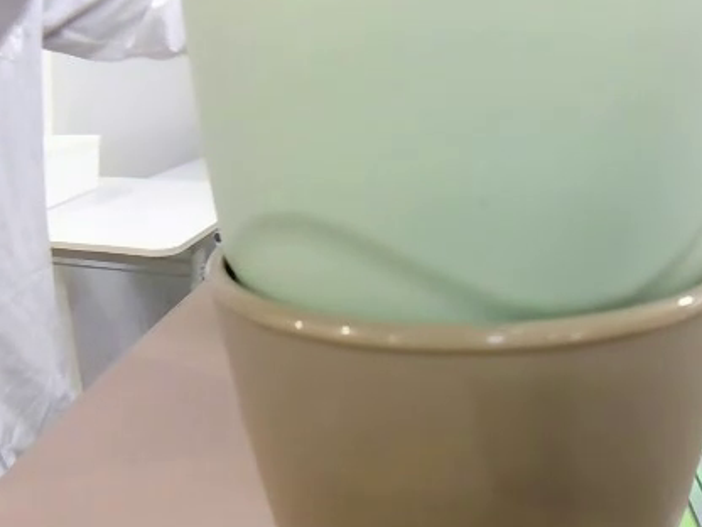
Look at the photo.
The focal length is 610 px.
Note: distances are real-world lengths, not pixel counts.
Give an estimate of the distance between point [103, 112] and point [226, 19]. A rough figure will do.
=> I get 2209 millimeters.
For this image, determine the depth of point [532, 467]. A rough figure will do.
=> 66 millimeters, roughly.
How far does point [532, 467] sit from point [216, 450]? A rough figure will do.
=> That's roughly 502 millimeters.
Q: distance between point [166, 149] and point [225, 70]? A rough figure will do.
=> Somewhere around 2669 millimeters.
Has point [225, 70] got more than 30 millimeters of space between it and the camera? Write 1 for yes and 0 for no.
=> 1
